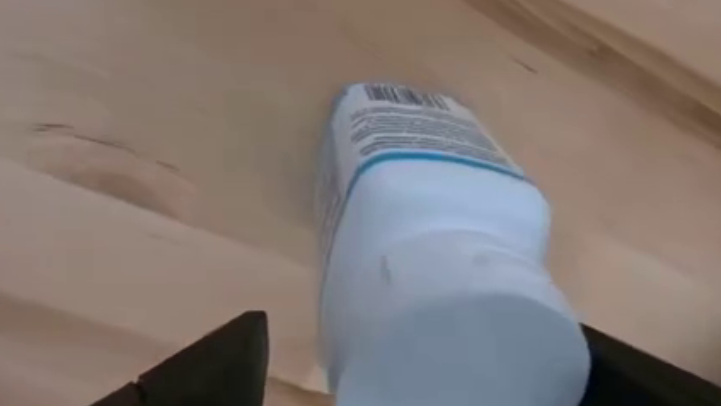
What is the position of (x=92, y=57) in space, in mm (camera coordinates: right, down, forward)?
(-63, -34, 133)

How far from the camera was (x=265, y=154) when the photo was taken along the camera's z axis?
0.149 m

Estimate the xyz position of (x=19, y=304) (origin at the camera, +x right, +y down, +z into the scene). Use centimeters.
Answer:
(-10.1, 3.0, 16.1)

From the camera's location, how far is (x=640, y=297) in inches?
7.46

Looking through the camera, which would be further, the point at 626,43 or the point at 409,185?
the point at 626,43

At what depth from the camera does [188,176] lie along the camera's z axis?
14.9 centimetres

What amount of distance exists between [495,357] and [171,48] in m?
0.104

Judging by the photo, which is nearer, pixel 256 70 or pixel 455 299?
pixel 455 299

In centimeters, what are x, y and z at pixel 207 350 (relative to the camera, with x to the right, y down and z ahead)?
(-2.4, 2.3, 8.4)

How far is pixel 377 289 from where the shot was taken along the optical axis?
7.6cm

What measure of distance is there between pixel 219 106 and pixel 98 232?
5.1cm

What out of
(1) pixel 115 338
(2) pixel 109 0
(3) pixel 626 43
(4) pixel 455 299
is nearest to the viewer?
(4) pixel 455 299

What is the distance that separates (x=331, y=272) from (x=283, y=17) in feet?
0.235

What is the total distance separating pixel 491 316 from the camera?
0.073 m

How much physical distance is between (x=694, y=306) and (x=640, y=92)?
0.088 meters

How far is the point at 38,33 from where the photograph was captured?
5.08 inches

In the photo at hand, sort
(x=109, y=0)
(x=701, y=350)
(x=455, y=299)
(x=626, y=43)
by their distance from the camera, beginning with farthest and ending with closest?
(x=701, y=350), (x=626, y=43), (x=109, y=0), (x=455, y=299)

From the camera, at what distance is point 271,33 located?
0.136 m

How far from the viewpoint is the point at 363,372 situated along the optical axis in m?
0.074

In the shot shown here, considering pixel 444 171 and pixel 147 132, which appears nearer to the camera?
pixel 444 171

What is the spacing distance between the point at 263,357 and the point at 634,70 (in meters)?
0.123

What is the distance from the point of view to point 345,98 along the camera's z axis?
0.456ft

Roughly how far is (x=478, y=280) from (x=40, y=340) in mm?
152
